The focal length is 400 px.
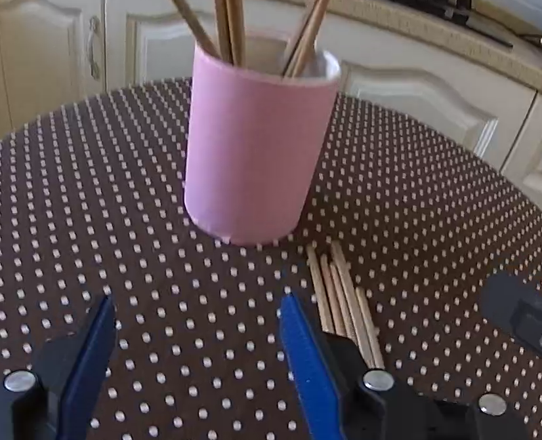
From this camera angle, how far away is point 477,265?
28.6 cm

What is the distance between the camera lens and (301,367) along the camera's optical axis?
0.103 m

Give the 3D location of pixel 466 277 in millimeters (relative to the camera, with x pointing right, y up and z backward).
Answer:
(146, -42, -272)

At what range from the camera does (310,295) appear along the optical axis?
23.3 cm

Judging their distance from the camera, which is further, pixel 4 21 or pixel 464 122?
pixel 4 21

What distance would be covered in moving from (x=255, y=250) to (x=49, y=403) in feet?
0.617

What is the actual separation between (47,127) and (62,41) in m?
0.579

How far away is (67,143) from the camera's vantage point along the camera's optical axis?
290 millimetres

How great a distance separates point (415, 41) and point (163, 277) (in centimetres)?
56.4

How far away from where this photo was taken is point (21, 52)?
759 mm

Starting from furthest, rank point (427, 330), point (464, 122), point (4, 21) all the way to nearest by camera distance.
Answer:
point (4, 21)
point (464, 122)
point (427, 330)

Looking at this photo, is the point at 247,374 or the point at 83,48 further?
the point at 83,48

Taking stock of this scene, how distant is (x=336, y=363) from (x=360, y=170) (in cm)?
26.9

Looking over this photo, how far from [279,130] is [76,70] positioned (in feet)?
2.490

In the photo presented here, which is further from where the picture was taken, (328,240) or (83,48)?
(83,48)

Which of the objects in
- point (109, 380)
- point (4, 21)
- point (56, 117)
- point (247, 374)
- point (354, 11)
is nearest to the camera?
point (109, 380)

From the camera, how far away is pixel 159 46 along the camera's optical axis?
27.25 inches

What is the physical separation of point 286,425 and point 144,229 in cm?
14.4

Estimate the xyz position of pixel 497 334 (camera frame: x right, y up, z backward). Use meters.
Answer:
(0.158, -0.077, -0.238)

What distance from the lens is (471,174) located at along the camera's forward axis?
38.5cm

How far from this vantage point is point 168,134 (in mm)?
326

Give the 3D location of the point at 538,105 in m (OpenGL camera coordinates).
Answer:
(0.482, 0.186, -0.578)

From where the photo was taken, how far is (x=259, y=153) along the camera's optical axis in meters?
0.207
